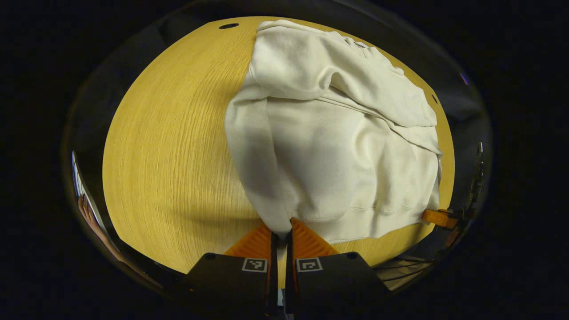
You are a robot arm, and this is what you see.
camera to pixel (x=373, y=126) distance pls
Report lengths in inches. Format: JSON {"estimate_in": 6.5}
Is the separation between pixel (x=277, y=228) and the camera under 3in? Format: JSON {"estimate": false}
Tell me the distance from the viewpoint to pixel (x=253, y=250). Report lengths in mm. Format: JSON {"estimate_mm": 86}
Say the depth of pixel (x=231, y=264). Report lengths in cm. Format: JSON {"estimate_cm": 5.8}
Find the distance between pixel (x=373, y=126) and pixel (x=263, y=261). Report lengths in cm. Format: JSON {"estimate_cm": 21.0}
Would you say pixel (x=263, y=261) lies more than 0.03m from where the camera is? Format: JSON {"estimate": true}
